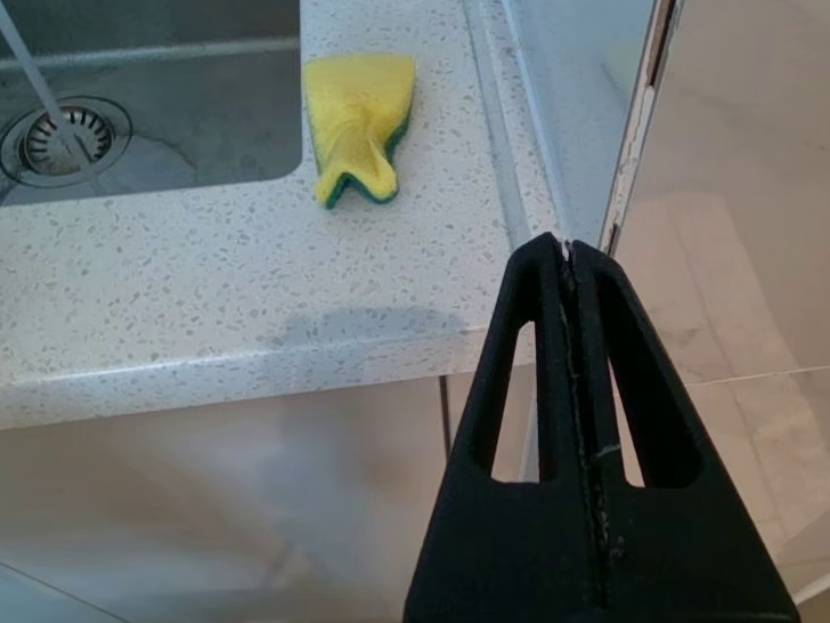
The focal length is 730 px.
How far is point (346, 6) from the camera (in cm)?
45.3
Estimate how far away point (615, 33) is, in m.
0.211
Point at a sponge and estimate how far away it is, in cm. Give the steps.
Position in the image: (357, 83)
Edges: (311, 131), (404, 131)
Apparent size = 404 − 311 = 93 px
Real size ≈ 4.7 cm
Distance from the camera = focal length × real size ÷ apparent size = 730 × 4.7 ÷ 93 = 36.9 cm
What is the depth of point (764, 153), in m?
0.219
